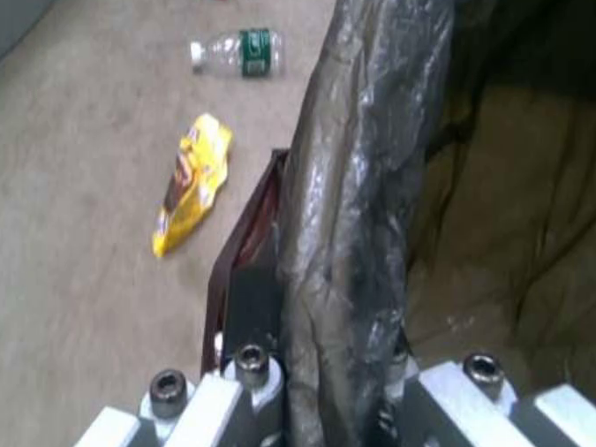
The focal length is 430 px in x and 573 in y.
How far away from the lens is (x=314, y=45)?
2.966 ft

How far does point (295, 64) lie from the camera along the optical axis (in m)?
0.84

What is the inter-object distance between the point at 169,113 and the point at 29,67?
0.794ft

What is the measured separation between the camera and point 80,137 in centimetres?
59.8

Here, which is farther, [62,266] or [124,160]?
[124,160]

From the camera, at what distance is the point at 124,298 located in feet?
1.52

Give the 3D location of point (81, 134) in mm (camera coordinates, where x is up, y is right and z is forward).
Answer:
(97, -315, 603)

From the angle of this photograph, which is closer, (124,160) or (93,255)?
(93,255)

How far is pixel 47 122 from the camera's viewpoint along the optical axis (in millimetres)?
603

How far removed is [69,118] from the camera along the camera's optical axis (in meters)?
0.62

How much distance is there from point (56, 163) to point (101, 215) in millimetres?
103

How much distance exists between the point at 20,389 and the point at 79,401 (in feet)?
0.18

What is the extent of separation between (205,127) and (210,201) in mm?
99

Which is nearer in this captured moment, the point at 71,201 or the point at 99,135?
the point at 71,201

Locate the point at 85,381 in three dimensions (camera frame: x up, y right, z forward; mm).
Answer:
(-116, -209, 402)

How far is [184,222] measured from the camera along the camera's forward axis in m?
0.54

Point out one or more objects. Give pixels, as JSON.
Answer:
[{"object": "liner", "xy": [357, 184]}]

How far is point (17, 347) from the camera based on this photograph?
1.319 ft
